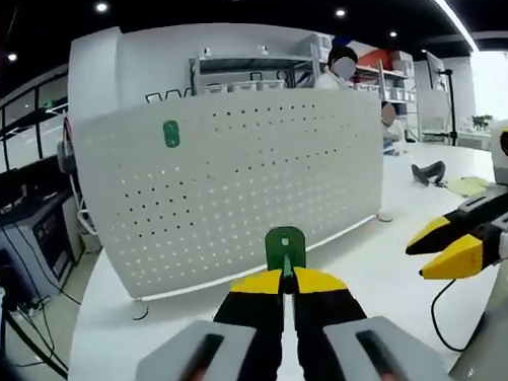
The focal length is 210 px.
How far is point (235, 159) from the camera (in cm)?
37.8
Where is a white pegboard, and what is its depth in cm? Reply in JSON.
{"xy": [247, 189], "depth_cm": 39.9}
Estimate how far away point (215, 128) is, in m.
0.351
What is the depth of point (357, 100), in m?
0.497
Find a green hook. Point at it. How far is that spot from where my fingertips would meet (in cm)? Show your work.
Where the fingertips would meet: pixel (279, 251), depth ≈ 12.4 cm
Green hook: pixel (285, 248), depth ≈ 12.7 cm
Ahead = object depth - fingertip depth = 12.7 - 12.4 = 0.3 cm
Right of the fingertips ≈ 0.4 cm
Down from the fingertips ≈ -0.1 cm
Total distance = √(ahead² + right² + down²) = √(0.3² + 0.4² + (-0.1)²) = 0.5 cm
